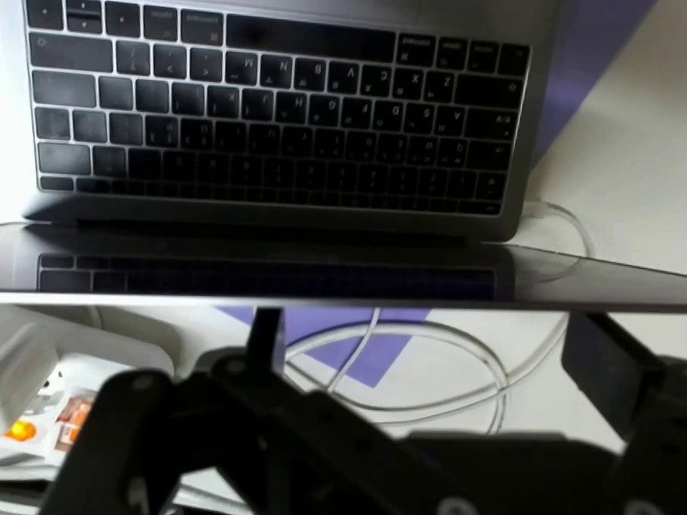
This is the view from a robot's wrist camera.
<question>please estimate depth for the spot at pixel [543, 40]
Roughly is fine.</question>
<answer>~31 cm</answer>
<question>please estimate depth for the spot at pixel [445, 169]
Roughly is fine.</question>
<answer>~33 cm</answer>
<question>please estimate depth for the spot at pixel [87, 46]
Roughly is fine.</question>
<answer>~27 cm</answer>
